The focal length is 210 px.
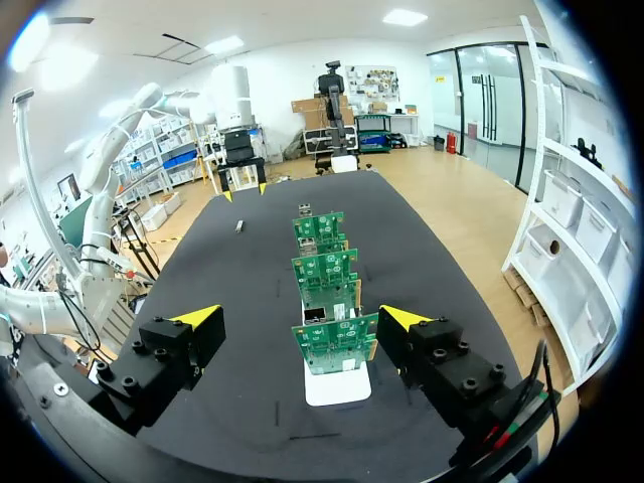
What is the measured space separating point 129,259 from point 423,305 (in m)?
0.854

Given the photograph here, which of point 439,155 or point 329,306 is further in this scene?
point 439,155

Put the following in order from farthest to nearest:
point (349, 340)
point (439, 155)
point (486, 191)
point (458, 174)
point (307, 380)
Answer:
point (439, 155) > point (458, 174) > point (486, 191) > point (307, 380) > point (349, 340)

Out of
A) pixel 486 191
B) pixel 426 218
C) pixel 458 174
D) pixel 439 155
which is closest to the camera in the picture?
pixel 426 218

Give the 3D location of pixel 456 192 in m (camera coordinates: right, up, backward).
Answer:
(1.725, 0.499, -2.030)

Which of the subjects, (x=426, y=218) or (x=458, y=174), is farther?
(x=458, y=174)

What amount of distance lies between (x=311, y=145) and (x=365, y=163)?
40.40 inches

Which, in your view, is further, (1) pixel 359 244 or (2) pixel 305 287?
(1) pixel 359 244

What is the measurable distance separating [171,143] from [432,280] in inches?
207.36

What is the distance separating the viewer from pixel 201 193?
133.34 inches

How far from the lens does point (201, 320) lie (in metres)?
0.079

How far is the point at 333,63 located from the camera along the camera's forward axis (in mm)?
1956

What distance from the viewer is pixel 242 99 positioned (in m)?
0.430

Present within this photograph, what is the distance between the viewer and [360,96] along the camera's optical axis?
3.529 m

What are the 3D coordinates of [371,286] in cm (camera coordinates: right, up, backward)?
(10.5, -8.6, -34.1)

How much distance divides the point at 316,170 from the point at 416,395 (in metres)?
3.198

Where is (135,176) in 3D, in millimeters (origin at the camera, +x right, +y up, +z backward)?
(-2788, 942, -2474)

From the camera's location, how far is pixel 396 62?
3053 mm

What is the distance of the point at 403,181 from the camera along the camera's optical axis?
2.445 m

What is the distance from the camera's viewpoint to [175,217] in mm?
2756

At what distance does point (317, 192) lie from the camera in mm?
683

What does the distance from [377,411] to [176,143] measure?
17.227 ft

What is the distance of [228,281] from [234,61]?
463.4cm
